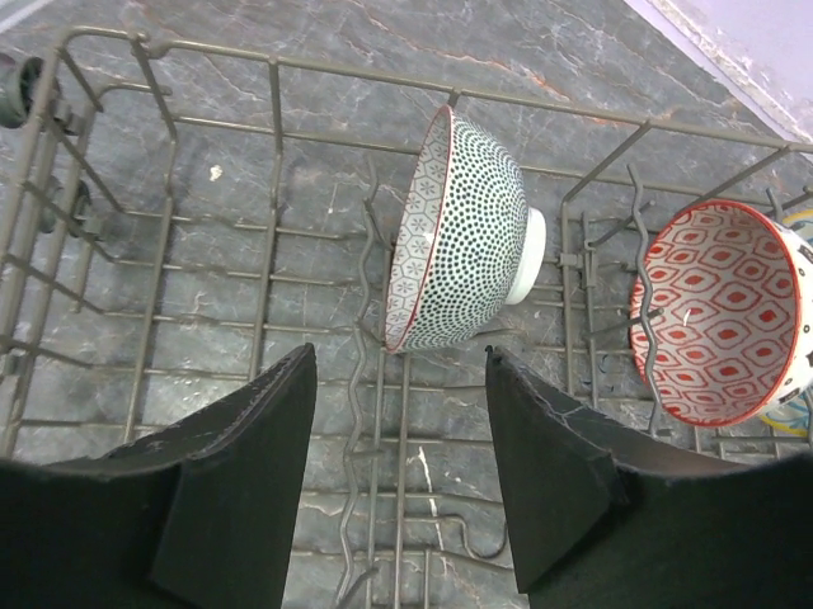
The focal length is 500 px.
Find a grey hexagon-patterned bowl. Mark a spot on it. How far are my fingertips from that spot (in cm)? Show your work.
Where the fingertips would meet: pixel (400, 362), depth ≈ 14.9 cm
Grey hexagon-patterned bowl: pixel (464, 222), depth ≈ 18.3 cm
Ahead = object depth - fingertip depth = 18.3 - 14.9 = 3.4 cm
Right of the fingertips ≈ 2.3 cm
Down from the fingertips ≈ -4.8 cm
Total distance = √(ahead² + right² + down²) = √(3.4² + 2.3² + (-4.8)²) = 6.3 cm
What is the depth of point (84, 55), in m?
0.296
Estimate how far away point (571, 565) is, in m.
0.077
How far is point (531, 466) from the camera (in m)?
0.097
